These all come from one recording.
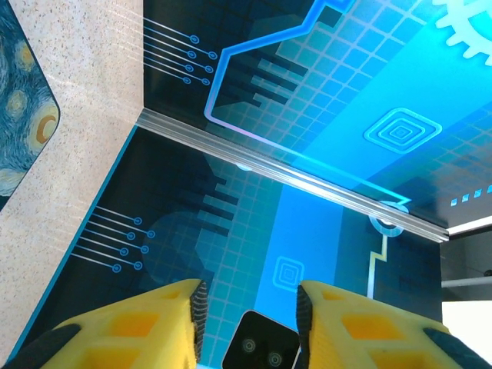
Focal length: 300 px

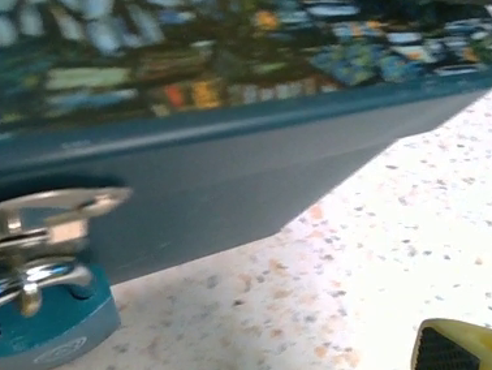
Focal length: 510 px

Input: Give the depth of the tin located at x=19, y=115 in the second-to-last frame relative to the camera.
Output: 0.162m or so.
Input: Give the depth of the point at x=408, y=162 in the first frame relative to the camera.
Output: That's 0.695m.
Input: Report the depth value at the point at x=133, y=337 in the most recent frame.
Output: Maybe 0.114m.
